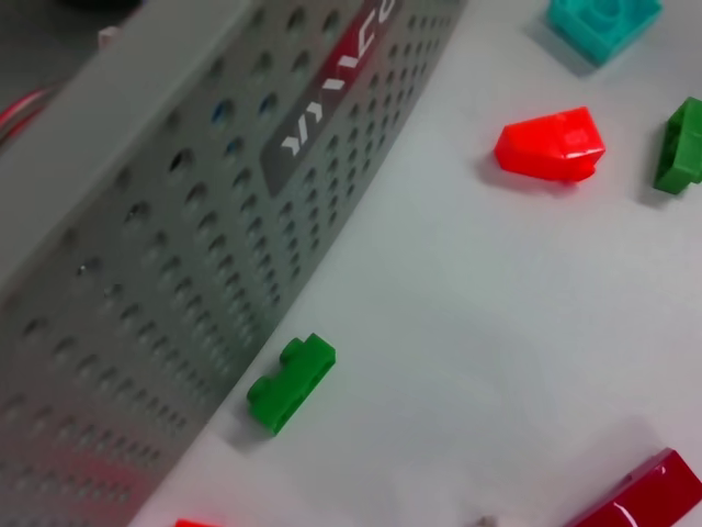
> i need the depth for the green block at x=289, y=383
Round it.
Approx. 21 centimetres.
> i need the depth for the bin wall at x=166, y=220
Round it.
Approx. 10 centimetres.
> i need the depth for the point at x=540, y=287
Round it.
Approx. 23 centimetres.
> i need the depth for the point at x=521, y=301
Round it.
Approx. 23 centimetres.
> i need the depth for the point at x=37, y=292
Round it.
Approx. 8 centimetres.
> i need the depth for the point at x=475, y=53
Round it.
Approx. 27 centimetres.
